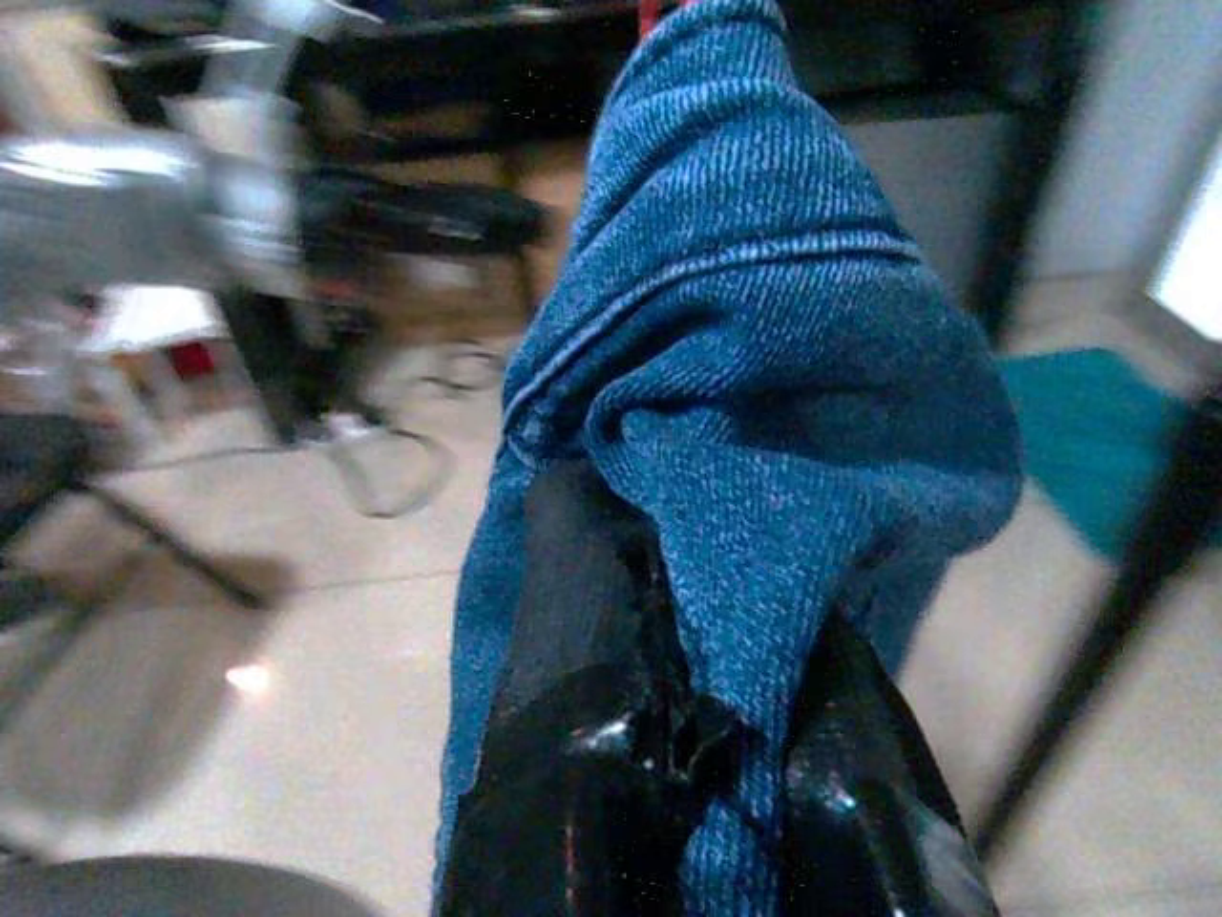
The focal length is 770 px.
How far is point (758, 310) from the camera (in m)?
0.08
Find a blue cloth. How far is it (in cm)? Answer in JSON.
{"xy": [745, 342], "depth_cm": 7.7}
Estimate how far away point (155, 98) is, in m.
0.99
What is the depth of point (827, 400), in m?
0.08
